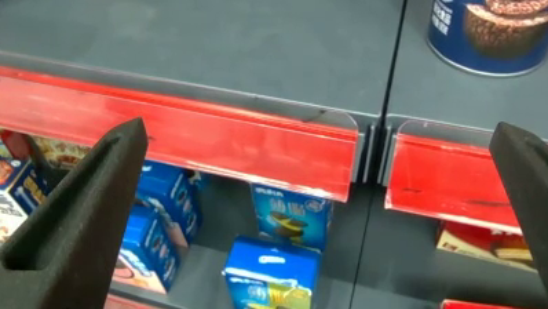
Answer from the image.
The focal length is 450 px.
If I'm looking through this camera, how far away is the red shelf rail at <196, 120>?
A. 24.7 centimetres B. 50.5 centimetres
A.
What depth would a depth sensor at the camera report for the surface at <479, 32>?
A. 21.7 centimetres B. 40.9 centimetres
A.
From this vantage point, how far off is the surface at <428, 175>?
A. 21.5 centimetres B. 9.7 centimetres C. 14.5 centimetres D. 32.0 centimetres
A.
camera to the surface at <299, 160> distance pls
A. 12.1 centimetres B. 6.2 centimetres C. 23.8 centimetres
C.
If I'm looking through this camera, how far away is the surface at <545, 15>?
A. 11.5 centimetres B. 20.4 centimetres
B.
